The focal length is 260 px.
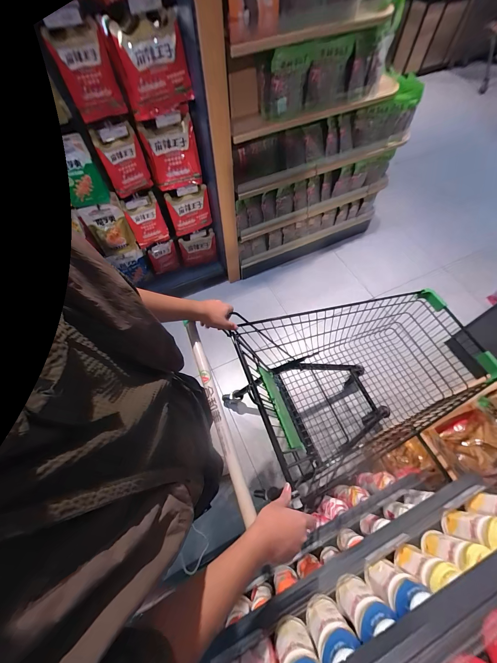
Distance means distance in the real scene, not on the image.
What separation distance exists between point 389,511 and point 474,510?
0.29 meters

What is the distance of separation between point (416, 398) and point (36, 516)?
120.4 cm

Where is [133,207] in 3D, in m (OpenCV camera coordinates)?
(-0.606, -0.653, 1.397)

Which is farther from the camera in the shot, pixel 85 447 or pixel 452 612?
pixel 452 612

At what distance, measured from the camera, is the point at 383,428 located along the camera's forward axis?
1.03m

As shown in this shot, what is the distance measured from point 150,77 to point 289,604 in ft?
5.54

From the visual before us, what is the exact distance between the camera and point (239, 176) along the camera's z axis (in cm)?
136.4

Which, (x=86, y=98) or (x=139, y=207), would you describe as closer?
(x=86, y=98)

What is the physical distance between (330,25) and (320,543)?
1921 millimetres

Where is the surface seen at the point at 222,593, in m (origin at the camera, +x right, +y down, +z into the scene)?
(-0.036, 0.370, 0.373)

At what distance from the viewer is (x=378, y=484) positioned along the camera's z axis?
98.7 cm

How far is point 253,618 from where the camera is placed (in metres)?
0.53

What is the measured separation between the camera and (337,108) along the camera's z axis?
133.9cm

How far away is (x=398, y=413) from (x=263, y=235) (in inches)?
50.74

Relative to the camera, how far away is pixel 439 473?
110.4 cm

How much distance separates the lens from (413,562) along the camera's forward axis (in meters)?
0.51

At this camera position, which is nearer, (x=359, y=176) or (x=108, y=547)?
(x=108, y=547)

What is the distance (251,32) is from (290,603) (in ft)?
5.52

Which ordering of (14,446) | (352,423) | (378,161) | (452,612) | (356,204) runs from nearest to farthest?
(14,446), (452,612), (352,423), (378,161), (356,204)

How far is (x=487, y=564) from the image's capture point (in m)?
0.35

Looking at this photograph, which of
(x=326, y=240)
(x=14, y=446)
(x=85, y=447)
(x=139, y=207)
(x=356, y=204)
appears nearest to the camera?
(x=14, y=446)

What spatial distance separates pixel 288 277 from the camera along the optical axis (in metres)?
2.03

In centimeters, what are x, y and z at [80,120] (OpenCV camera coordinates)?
(-71.4, -89.7, 112.7)
